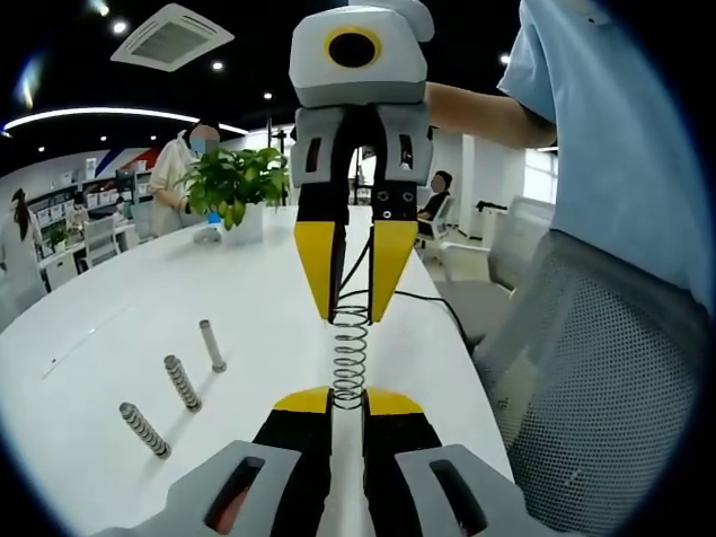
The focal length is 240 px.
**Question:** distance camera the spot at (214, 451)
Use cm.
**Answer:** About 11.4 cm.

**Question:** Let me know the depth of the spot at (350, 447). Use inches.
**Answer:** About 5.4 in.

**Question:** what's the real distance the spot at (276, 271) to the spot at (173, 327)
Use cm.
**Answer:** About 24.5 cm.

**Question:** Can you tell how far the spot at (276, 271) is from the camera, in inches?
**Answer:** About 18.4 in.

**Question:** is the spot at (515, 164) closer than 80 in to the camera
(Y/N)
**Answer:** N.

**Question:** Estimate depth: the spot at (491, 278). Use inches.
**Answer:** About 44.2 in.

